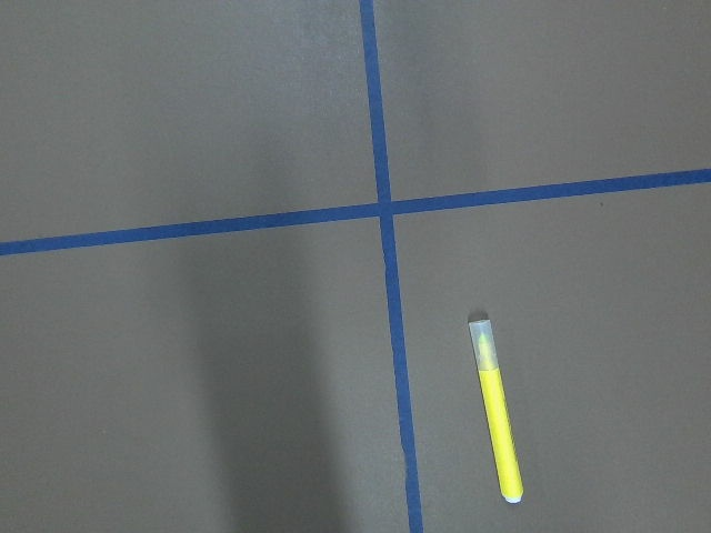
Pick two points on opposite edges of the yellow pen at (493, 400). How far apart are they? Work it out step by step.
Real size ≈ 13.3 cm
Endpoints: (478, 321), (514, 502)
Size in pixels = √((514 - 478)² + (502 - 321)²) = 185 px
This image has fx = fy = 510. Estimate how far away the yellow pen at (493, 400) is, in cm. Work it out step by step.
Depth = focal length × real size / size in pixels = 510 × 13.3 / 185 = 36.7 cm
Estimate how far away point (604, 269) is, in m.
0.38
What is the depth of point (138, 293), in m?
0.40
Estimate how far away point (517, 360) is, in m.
0.38
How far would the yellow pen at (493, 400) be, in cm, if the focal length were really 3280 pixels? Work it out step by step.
Depth = focal length × real size / size in pixels = 3280 × 13.3 / 185 = 235.8 cm
